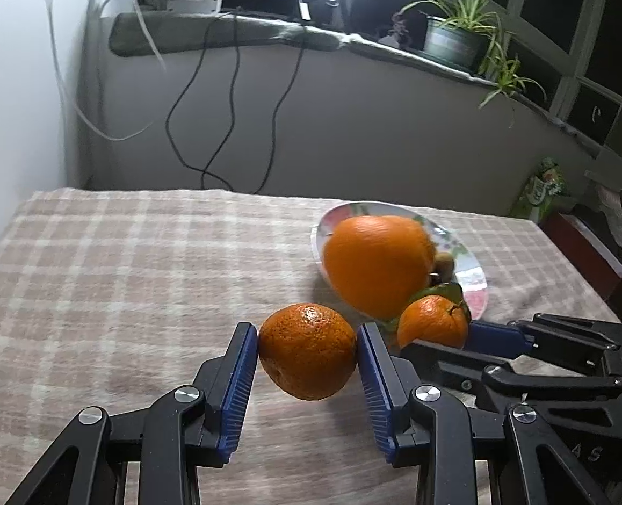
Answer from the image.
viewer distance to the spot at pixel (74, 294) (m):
0.218
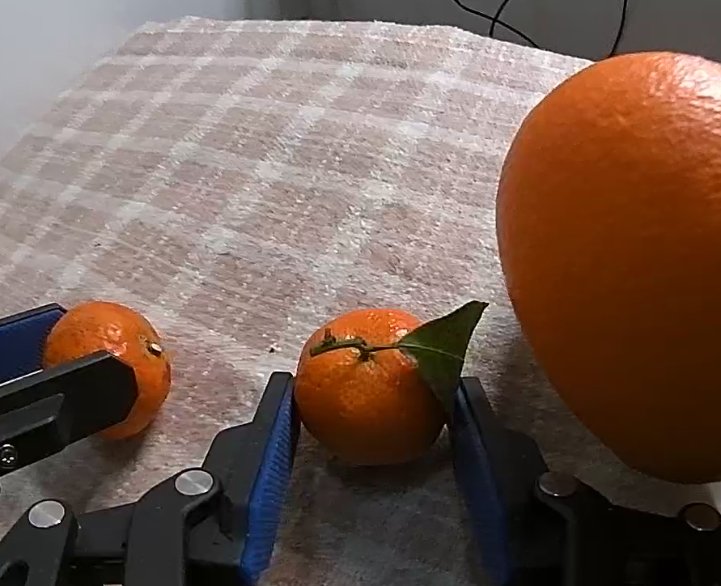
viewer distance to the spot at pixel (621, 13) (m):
0.407
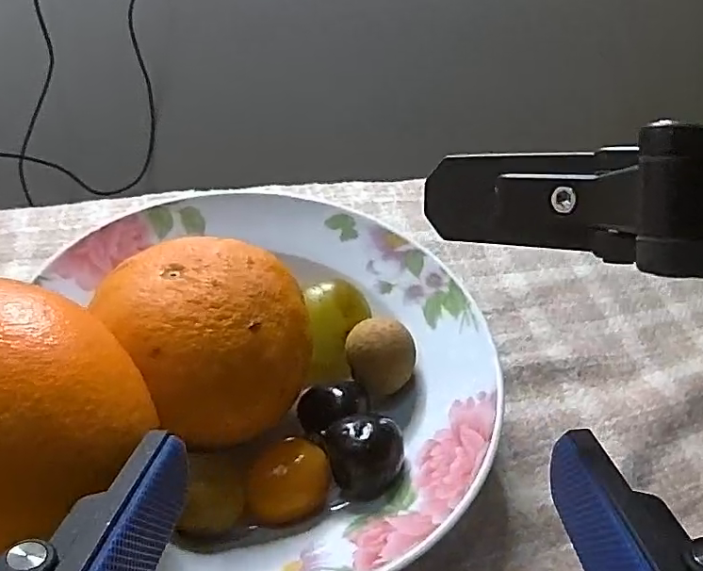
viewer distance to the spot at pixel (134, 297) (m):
0.160
